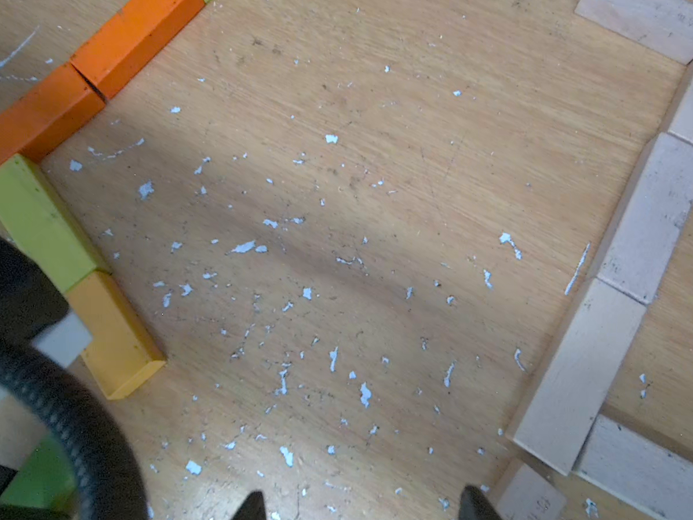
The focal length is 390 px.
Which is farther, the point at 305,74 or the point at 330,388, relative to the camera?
the point at 305,74

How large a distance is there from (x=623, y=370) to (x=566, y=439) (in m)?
0.052

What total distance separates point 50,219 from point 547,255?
284mm

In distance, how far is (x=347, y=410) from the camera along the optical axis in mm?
201

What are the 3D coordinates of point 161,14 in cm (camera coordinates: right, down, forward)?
(-11.8, -14.6, 26.3)

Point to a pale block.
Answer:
(522,509)

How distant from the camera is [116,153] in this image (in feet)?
0.829

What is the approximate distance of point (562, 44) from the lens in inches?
10.03

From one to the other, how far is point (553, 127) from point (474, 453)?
0.182 metres

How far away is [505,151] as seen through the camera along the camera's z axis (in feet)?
0.777

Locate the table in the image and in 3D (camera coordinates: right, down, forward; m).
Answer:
(273, 246), at (-0.042, -0.007, 0.228)

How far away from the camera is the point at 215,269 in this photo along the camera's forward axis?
0.226m

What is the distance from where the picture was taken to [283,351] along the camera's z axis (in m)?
0.211

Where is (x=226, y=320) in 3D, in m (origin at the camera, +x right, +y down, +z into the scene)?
(-0.067, 0.032, 0.217)

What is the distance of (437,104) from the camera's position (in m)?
0.248

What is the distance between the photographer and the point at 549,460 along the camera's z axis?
0.577ft

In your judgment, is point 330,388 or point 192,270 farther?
point 192,270

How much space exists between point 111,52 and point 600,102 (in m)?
0.305

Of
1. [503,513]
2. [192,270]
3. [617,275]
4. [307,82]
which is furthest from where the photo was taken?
[307,82]
